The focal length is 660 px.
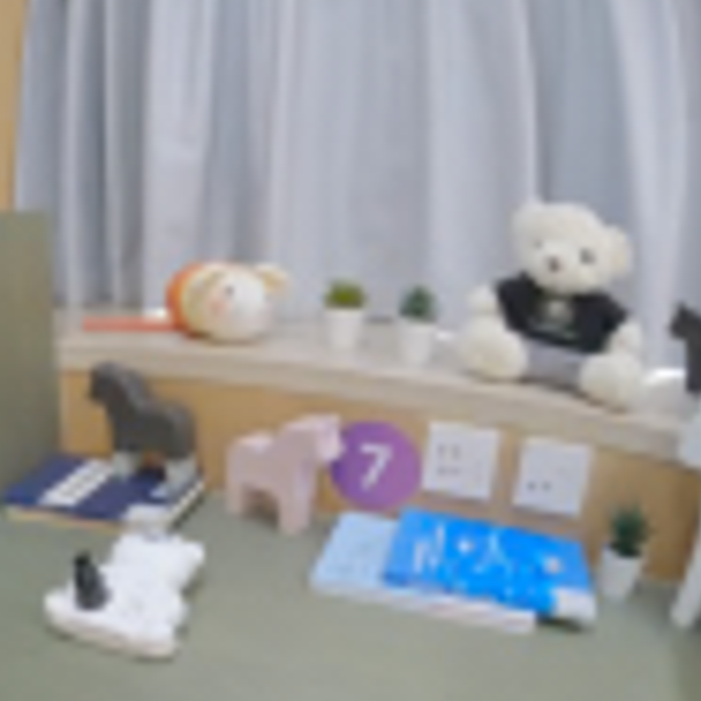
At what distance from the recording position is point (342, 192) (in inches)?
49.82

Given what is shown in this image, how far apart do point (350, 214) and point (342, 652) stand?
893mm

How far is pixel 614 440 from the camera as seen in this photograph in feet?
2.462

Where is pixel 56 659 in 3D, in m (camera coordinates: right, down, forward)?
(-0.256, 0.265, 0.491)

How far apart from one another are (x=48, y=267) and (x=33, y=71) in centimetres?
69.3

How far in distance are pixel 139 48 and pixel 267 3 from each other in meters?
0.291

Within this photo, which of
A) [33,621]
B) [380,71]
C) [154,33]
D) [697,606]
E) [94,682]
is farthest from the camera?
[380,71]

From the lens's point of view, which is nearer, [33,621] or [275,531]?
[33,621]

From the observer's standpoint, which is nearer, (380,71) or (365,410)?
(365,410)

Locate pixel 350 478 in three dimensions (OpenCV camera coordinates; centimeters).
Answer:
(0.1, 16.0, 82.8)

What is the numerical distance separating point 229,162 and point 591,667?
3.376ft

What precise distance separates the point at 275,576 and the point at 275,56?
89.8cm

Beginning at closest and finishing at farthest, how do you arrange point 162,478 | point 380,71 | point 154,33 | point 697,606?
point 697,606 → point 162,478 → point 154,33 → point 380,71

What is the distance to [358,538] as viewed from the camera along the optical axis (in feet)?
2.472

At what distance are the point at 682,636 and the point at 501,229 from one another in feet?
2.363

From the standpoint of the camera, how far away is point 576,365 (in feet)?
2.676

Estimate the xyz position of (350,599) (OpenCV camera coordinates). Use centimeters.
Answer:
(0.5, 25.2, 64.7)

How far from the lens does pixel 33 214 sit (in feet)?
2.649

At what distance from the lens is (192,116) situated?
1.156 m

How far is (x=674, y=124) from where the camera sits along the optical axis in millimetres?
992

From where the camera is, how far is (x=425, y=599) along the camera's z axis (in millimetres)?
640

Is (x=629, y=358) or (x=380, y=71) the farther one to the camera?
(x=380, y=71)

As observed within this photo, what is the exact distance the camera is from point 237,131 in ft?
3.961
